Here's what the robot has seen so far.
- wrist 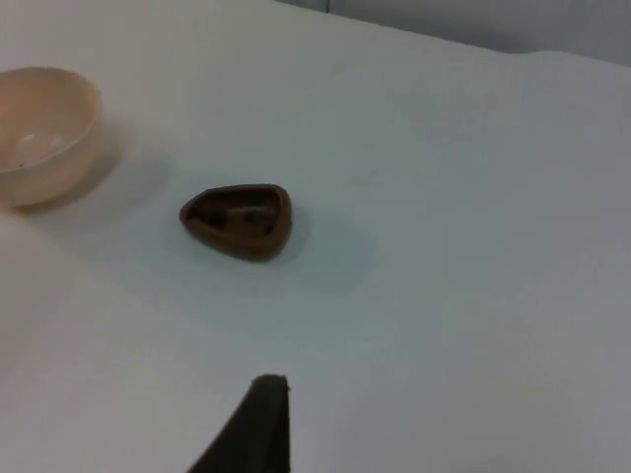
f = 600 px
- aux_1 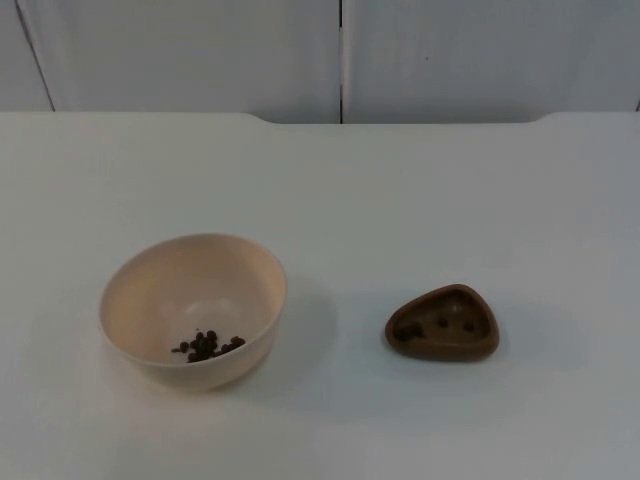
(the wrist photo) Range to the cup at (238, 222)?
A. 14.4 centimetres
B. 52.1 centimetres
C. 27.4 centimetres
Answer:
B. 52.1 centimetres
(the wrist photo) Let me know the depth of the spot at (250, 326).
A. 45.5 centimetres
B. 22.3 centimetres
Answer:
A. 45.5 centimetres
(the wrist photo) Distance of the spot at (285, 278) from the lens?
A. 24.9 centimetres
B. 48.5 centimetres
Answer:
B. 48.5 centimetres
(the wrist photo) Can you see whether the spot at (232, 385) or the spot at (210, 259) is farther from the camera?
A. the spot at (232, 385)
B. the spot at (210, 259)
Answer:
B. the spot at (210, 259)
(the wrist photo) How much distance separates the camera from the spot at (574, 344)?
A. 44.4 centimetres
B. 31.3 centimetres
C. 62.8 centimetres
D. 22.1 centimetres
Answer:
A. 44.4 centimetres
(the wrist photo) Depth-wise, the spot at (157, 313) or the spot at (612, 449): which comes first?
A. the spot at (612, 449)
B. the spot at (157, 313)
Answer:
A. the spot at (612, 449)
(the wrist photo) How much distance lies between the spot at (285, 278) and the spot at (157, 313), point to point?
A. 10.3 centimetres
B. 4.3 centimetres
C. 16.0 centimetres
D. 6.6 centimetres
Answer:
A. 10.3 centimetres
